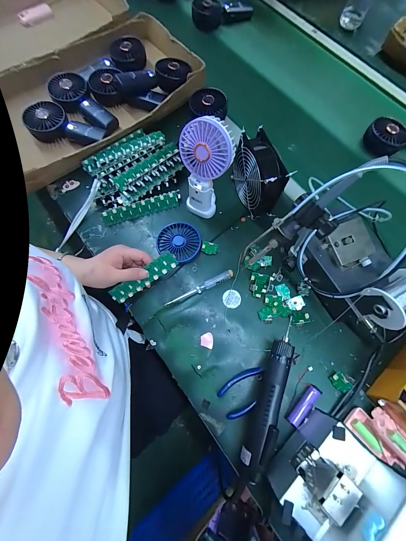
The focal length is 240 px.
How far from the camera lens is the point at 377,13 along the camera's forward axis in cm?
71.2

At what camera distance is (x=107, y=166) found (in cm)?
50.0

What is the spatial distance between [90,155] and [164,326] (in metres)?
0.387

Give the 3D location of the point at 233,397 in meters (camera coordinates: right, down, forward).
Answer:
(0.051, 0.211, 0.402)

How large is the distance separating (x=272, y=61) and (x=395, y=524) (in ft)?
3.004

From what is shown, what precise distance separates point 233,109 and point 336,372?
78.4 centimetres

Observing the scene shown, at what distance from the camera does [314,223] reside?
1.037ft

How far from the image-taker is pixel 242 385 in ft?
1.338

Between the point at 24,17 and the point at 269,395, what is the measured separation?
3.510ft

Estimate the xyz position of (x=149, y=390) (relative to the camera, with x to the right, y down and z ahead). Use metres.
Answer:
(-0.116, 0.261, 0.526)

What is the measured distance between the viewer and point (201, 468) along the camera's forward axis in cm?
90.8

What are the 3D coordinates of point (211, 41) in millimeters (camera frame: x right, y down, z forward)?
(23, -647, 681)

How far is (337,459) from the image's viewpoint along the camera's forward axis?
305 mm

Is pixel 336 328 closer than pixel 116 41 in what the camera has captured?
Yes

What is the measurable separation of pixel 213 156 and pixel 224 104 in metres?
0.258

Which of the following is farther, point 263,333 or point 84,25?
point 84,25

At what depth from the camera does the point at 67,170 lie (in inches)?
19.91

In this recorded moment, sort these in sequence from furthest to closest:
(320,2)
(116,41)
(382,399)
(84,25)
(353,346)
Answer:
(320,2), (84,25), (116,41), (353,346), (382,399)

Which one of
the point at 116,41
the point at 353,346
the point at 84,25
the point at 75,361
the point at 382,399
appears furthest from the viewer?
the point at 84,25

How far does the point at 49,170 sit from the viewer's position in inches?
19.06

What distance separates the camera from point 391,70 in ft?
2.160

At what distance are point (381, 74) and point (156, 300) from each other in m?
0.834

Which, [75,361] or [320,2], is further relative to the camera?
[320,2]
